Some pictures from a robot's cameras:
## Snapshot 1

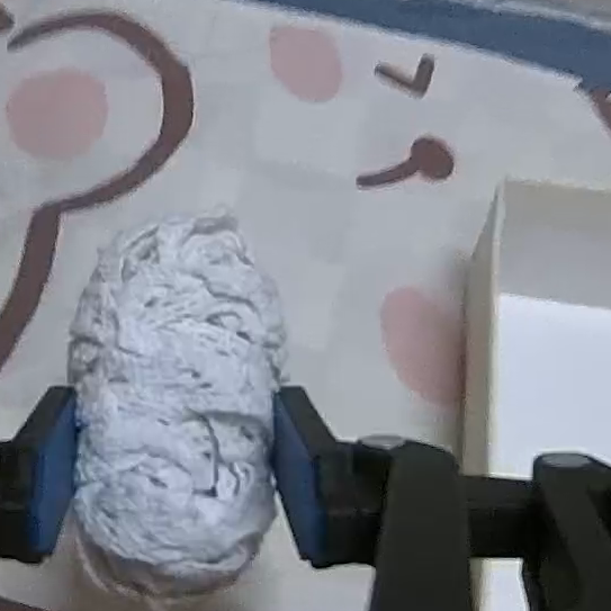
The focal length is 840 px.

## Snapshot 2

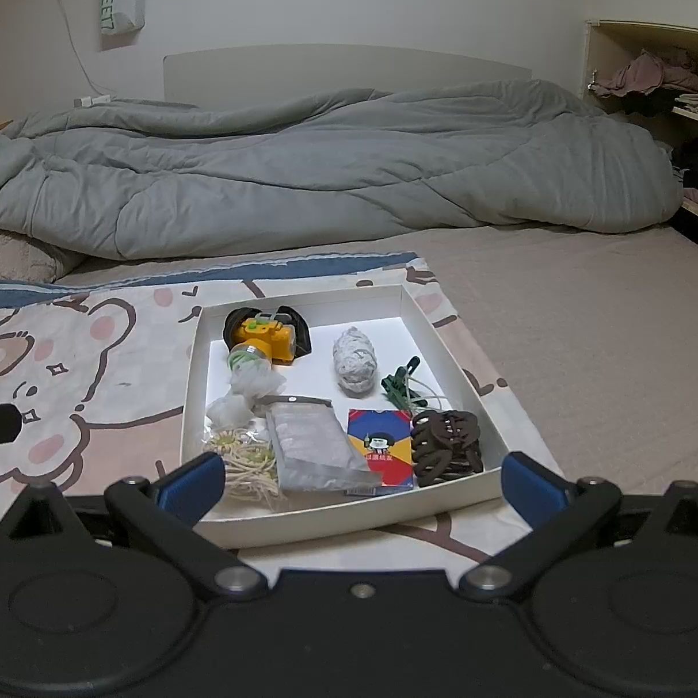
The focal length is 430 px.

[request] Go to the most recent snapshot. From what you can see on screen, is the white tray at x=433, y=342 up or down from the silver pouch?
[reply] up
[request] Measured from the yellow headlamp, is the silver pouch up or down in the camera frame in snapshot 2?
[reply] down
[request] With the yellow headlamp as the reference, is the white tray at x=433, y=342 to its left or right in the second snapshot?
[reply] right
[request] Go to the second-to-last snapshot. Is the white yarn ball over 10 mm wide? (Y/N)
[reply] Y
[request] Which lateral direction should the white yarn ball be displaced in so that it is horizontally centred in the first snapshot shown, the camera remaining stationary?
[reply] right
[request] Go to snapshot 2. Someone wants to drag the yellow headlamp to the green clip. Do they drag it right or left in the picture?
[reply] right
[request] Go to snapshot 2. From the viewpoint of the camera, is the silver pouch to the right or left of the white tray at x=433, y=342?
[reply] left
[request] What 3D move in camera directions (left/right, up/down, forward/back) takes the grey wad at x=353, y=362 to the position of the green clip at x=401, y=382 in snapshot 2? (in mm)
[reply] right 50 mm, down 21 mm, back 7 mm
